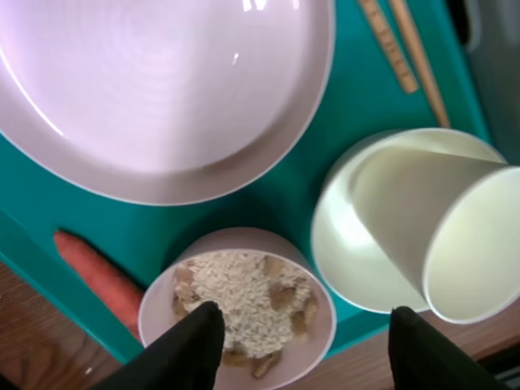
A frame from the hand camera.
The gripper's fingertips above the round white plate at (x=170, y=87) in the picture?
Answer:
no
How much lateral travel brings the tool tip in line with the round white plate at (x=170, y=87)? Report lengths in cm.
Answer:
8 cm left
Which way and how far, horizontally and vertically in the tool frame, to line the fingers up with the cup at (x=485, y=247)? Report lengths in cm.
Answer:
9 cm right / 3 cm down
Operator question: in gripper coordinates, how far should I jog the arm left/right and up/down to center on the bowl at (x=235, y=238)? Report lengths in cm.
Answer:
4 cm left / 4 cm down
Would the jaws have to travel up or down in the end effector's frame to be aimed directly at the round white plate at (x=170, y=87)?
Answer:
up
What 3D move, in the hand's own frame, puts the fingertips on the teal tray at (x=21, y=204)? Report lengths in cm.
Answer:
18 cm left / 3 cm down / 13 cm forward
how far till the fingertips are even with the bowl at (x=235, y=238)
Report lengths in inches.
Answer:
4 in
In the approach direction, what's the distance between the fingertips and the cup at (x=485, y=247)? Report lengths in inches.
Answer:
3 in
